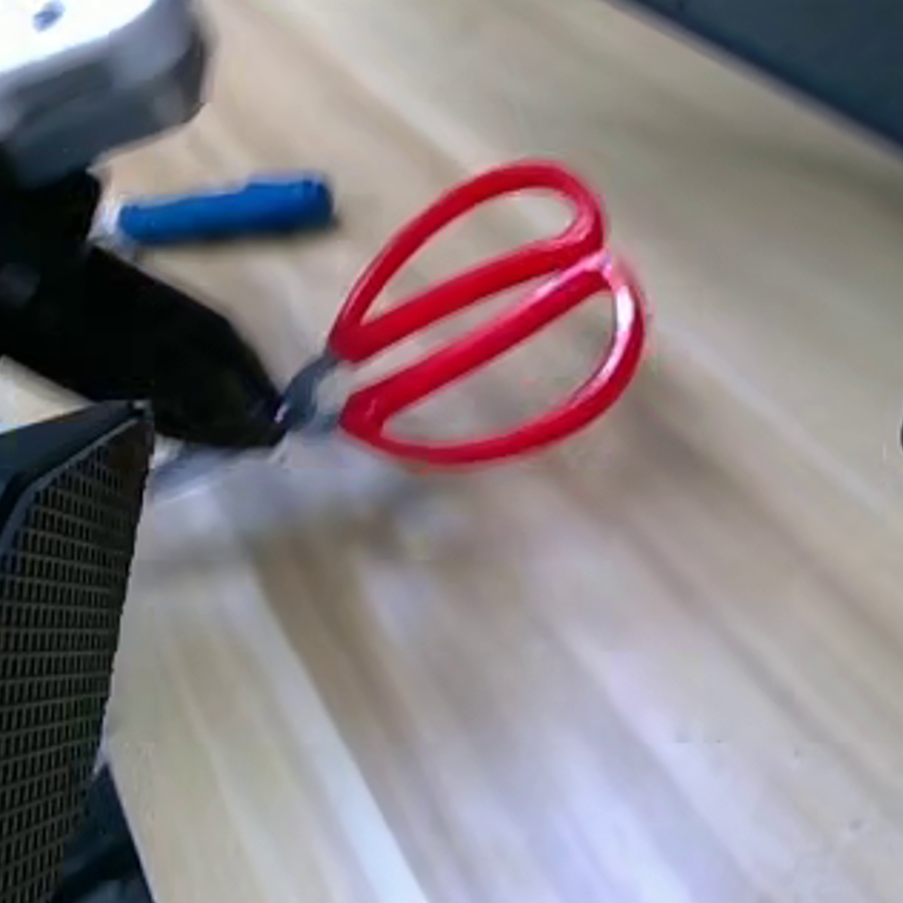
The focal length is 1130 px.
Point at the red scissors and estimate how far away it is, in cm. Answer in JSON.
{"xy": [564, 267], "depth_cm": 32.9}
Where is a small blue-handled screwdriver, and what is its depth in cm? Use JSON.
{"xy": [278, 204], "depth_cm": 41.1}
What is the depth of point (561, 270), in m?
0.330
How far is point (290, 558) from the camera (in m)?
0.316
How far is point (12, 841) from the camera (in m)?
0.072
